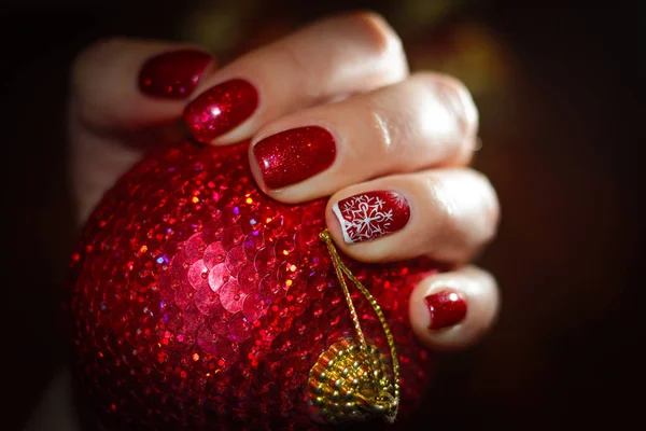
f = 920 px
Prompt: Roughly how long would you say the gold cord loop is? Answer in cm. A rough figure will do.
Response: 5 centimeters

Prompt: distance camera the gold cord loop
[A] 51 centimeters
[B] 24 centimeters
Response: B

